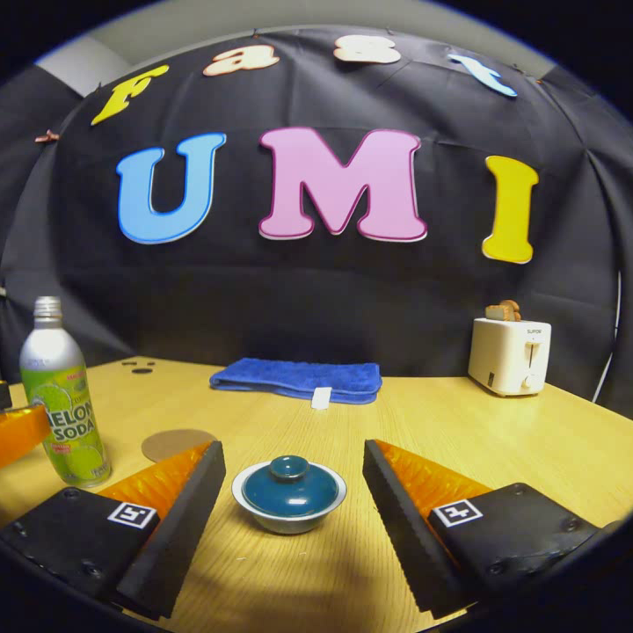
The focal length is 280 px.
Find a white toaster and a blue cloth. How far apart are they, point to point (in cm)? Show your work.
White toaster: pixel (508, 361), depth: about 45.7 cm
Blue cloth: pixel (281, 376), depth: about 63.6 cm
Offset in the image plane: about 47.7 cm
Depth offset = 63.6 - 45.7 = 17.9 cm
Straight-line distance = sqrt(offset in the image plane^2 + depth offset^2) = sqrt(47.7^2 + 17.9^2) = 50.9 cm
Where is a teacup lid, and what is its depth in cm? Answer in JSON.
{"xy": [289, 489], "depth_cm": 16.2}
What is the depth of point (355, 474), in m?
0.27
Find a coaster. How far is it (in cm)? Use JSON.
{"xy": [169, 442], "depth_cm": 31.7}
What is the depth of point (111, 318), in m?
0.77
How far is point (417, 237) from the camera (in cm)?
58.4
